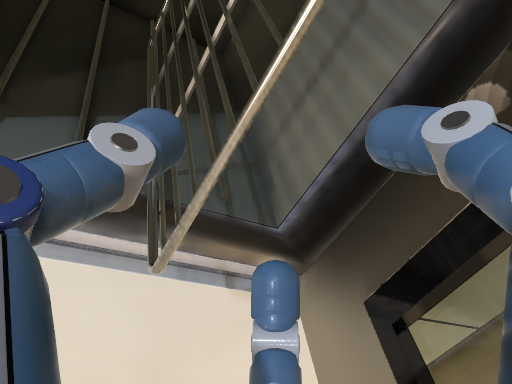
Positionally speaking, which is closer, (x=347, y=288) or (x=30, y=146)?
(x=30, y=146)

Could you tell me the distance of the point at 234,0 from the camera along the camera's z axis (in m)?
0.293

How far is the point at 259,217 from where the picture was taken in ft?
1.389

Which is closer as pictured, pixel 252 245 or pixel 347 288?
pixel 347 288

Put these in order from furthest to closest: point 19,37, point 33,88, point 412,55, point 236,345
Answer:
point 236,345
point 19,37
point 33,88
point 412,55

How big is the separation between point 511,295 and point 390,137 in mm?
56

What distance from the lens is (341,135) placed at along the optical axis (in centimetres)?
37.1

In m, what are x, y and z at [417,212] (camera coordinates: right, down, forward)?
(0.136, 0.017, 0.352)

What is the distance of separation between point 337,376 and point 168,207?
0.714ft

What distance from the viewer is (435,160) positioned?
0.101m

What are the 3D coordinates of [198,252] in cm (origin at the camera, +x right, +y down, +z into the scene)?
(-5.9, 6.2, 42.4)

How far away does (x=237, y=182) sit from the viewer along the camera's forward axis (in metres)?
0.451

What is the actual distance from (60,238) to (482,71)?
1.278 feet

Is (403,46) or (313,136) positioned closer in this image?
(403,46)

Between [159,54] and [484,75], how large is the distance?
42.7cm

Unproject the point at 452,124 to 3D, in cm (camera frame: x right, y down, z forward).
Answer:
(4.6, -1.6, 9.7)

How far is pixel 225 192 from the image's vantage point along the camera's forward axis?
1.345ft

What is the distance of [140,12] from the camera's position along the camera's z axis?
0.655 m

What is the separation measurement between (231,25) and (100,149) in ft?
0.641

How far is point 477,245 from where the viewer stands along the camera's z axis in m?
0.296

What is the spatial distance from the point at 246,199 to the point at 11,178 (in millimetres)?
363

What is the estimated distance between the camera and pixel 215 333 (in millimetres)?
495

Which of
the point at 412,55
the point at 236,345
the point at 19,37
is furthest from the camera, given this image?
the point at 236,345
